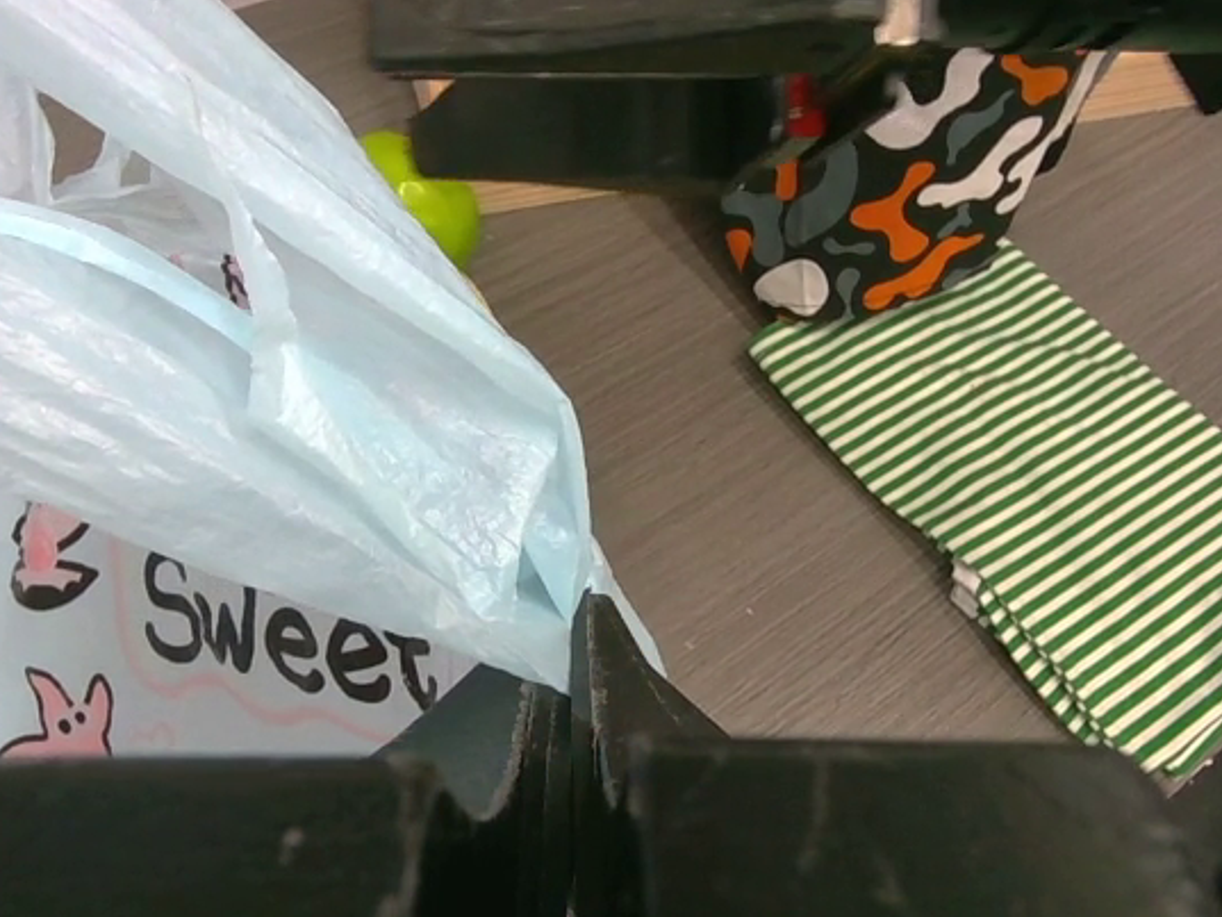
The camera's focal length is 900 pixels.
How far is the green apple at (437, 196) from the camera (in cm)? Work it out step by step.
Actual span ~ 6.8 cm
Endpoints: (383, 132), (477, 243)
Span in the image = sqrt((477 - 383)**2 + (243 - 132)**2) = 145 px
Depth = focal length * actual span / span in the image = 900 * 6.8 / 145 = 42.2 cm
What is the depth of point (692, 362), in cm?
48.4
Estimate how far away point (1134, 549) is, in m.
0.44
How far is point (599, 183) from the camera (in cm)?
22.0
